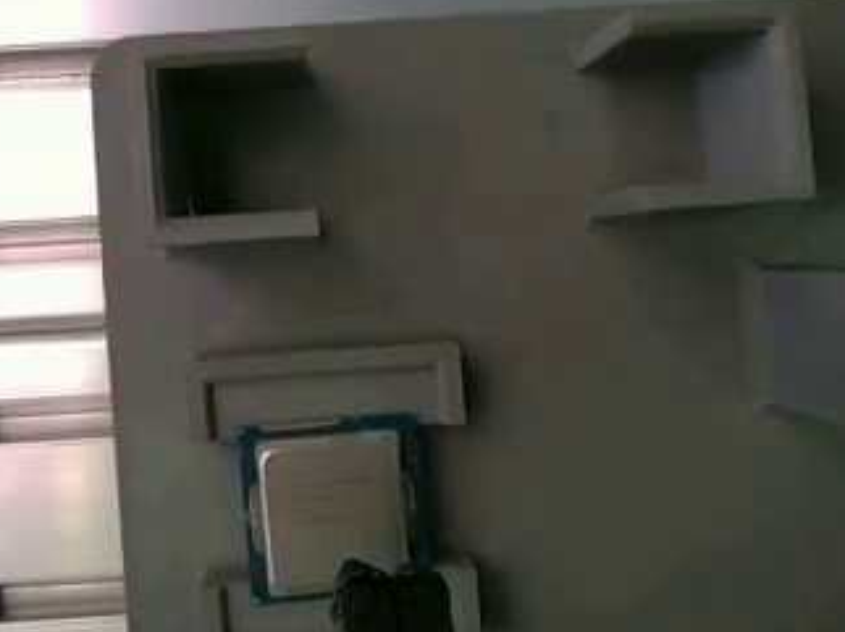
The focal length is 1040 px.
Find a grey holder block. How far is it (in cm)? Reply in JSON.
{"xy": [704, 87], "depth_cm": 22.9}
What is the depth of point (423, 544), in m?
0.22
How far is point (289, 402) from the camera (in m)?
0.22
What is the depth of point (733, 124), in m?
0.22
